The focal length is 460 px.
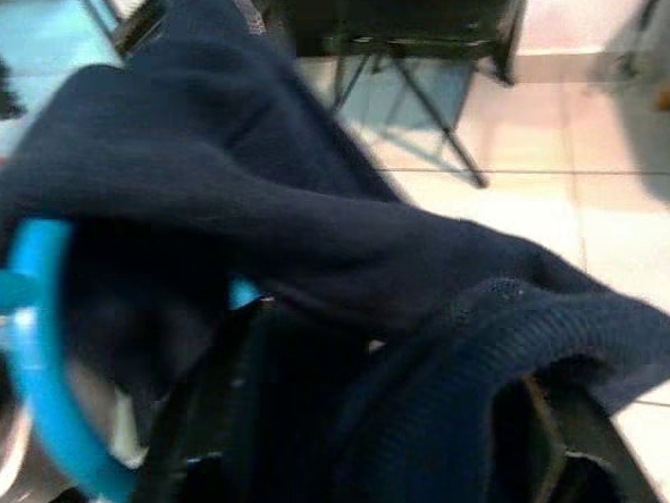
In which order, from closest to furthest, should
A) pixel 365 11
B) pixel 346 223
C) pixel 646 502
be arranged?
pixel 646 502 → pixel 346 223 → pixel 365 11

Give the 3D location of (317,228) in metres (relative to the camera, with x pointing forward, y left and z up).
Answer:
(0.088, 0.004, 0.004)

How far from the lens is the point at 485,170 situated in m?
1.118

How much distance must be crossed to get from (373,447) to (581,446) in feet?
0.098

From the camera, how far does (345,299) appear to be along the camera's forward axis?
98 mm

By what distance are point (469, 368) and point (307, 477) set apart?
0.035 meters

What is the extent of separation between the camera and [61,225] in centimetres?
7.6

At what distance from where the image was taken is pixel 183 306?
10.0 centimetres

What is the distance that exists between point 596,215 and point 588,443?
3.542 feet

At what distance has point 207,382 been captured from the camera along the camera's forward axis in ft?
0.238

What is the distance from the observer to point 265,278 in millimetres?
94

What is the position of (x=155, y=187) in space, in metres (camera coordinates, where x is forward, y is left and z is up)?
(0.076, 0.030, 0.011)

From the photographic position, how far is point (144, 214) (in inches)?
3.00

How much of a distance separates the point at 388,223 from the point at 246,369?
0.042m

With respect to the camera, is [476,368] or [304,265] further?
[304,265]

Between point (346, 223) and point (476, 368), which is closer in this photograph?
point (476, 368)

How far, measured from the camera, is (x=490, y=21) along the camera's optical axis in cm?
88.5

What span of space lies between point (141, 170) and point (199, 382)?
0.118ft

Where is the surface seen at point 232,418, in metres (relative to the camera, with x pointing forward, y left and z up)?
(0.067, 0.015, -0.024)

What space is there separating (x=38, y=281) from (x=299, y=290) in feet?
0.151

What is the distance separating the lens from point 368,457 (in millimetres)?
72

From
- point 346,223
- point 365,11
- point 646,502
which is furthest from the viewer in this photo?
point 365,11

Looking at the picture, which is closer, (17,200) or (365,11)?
(17,200)
